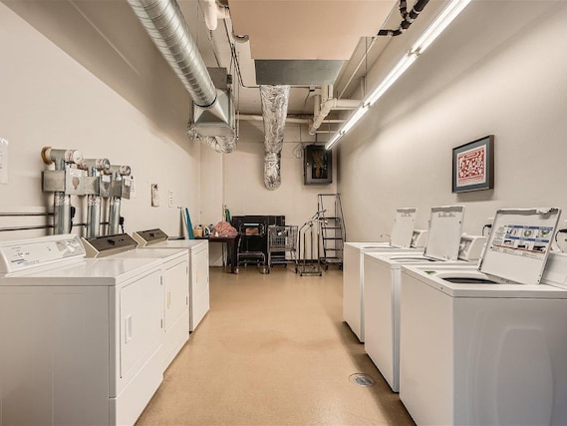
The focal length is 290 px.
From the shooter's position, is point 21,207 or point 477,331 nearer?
point 477,331

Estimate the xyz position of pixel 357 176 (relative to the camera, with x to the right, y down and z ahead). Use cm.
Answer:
(138, -69, 551)

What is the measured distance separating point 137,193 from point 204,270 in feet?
3.84

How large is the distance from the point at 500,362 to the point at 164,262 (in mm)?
2063

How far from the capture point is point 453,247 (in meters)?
2.19

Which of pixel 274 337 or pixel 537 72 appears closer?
pixel 537 72

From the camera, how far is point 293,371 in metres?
2.28

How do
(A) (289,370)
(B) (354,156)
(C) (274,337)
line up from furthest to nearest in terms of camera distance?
(B) (354,156)
(C) (274,337)
(A) (289,370)

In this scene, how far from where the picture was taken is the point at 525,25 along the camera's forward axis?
182 centimetres

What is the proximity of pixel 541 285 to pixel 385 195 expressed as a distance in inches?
112

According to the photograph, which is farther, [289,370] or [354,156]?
[354,156]

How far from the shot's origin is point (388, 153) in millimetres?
4028

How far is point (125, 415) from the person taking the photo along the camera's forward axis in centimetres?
149

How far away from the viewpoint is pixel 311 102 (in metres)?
6.13

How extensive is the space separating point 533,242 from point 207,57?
14.5 feet

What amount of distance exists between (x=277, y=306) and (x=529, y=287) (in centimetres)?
292

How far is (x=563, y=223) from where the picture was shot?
1.59m

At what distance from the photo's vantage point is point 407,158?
342 cm

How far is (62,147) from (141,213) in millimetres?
1332

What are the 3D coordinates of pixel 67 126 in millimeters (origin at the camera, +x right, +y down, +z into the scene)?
(-1569, -628, 2095)

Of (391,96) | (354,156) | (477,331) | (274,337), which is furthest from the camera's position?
(354,156)

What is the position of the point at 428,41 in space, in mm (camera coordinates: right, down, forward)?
(953, -1124, 1941)

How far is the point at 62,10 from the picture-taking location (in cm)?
204
